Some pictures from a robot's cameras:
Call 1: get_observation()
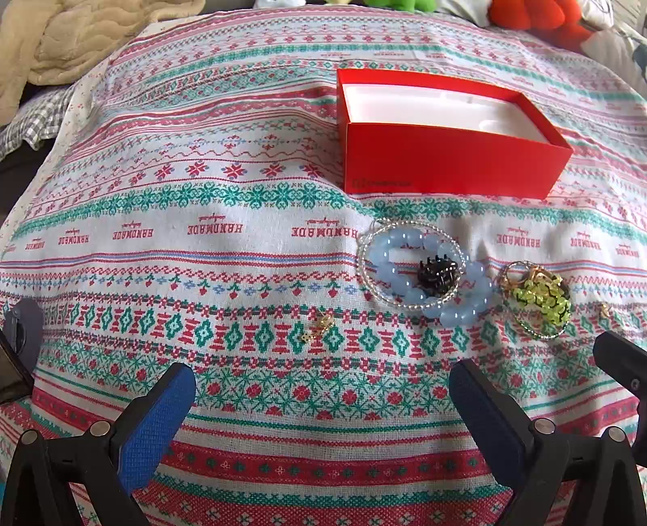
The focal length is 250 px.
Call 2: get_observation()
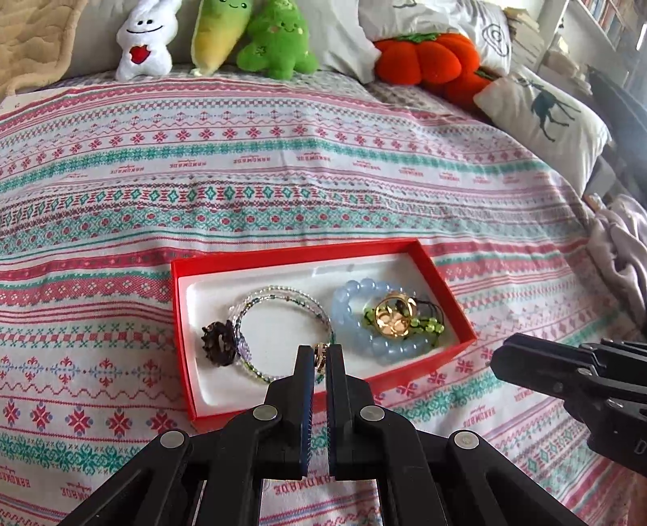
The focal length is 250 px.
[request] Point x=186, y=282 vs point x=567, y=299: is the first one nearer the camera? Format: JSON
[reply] {"estimate": true}
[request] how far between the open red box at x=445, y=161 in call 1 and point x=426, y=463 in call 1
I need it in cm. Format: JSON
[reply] {"estimate_cm": 17.1}
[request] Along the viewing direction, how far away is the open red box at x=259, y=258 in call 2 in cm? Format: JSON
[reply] {"estimate_cm": 17.7}
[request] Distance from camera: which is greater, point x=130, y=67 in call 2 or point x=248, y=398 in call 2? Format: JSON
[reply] {"estimate": "point x=130, y=67 in call 2"}
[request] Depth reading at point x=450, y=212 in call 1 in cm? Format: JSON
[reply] {"estimate_cm": 17.9}
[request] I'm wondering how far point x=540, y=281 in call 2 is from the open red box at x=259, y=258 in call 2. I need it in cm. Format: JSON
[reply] {"estimate_cm": 35.3}
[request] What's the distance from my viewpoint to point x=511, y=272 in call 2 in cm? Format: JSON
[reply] {"estimate_cm": 30.0}
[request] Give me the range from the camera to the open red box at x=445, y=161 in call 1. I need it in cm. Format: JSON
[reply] {"estimate_cm": 16.8}
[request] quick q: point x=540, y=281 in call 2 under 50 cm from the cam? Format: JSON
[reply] {"estimate": true}
